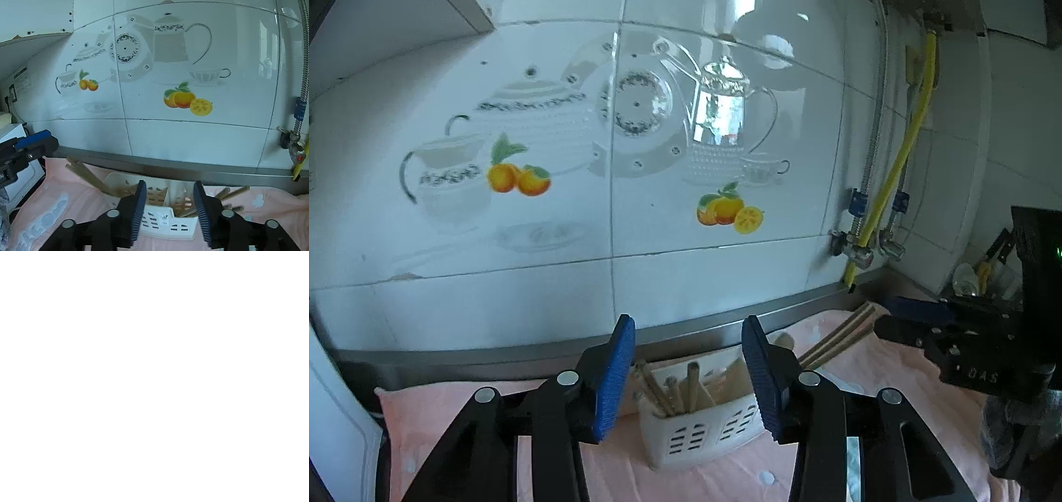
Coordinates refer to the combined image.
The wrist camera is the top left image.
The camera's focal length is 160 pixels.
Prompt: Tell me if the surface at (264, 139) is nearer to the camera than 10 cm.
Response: no

